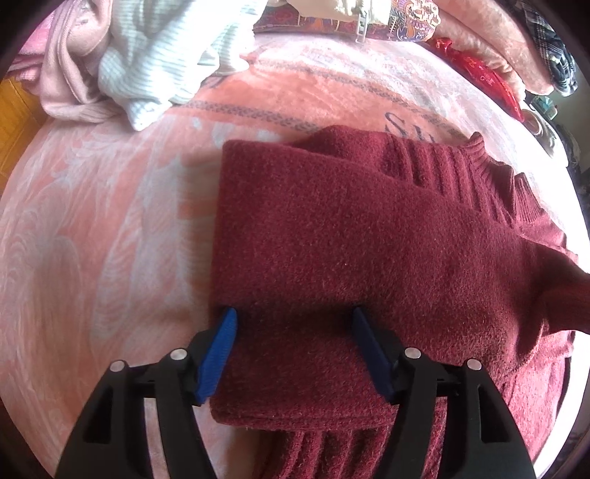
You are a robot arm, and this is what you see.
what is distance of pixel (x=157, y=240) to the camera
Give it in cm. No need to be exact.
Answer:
Roughly 13 cm.
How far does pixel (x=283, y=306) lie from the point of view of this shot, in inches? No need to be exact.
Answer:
It's 4 in away.
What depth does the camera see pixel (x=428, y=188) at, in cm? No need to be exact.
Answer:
It's roughly 14 cm from the lens.
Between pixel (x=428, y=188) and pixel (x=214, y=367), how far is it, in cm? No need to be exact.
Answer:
Estimated: 17 cm.
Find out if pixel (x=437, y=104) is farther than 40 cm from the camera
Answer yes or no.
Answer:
no
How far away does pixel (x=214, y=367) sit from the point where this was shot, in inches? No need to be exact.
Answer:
Somewhere near 3 in.
